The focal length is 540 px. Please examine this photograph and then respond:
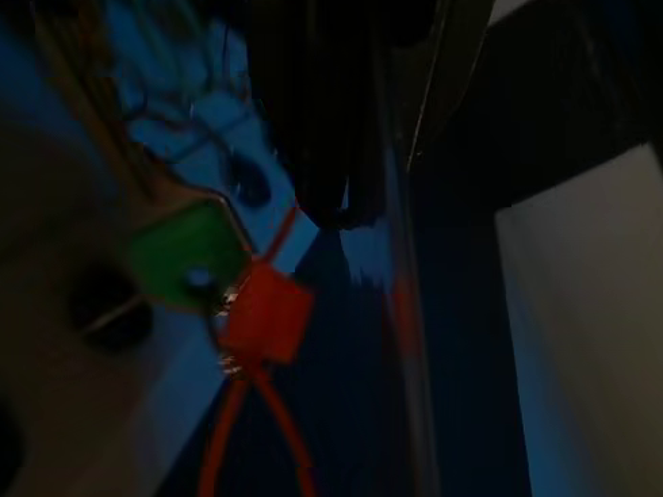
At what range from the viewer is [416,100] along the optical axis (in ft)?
0.247

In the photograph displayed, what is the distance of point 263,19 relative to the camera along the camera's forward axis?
0.227 feet

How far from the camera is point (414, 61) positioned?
72mm

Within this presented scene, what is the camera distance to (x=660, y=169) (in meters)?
0.679

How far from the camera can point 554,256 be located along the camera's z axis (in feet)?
2.643

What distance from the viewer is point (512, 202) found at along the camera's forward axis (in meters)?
0.806
